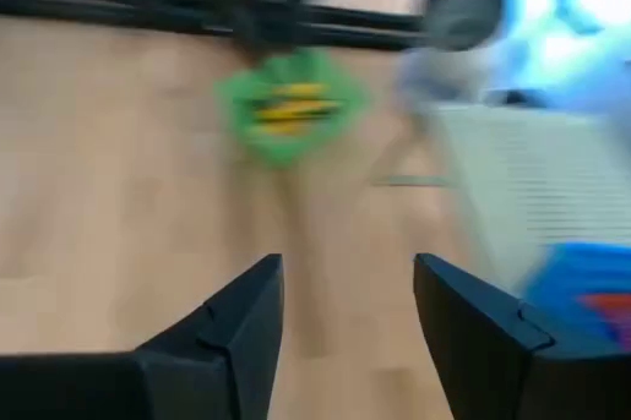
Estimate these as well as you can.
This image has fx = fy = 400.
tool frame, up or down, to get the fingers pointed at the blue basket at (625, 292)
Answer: Down.
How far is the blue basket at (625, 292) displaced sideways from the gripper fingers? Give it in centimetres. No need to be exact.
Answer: 24 cm to the right.
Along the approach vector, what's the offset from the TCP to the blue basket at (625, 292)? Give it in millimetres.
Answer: 183 mm.
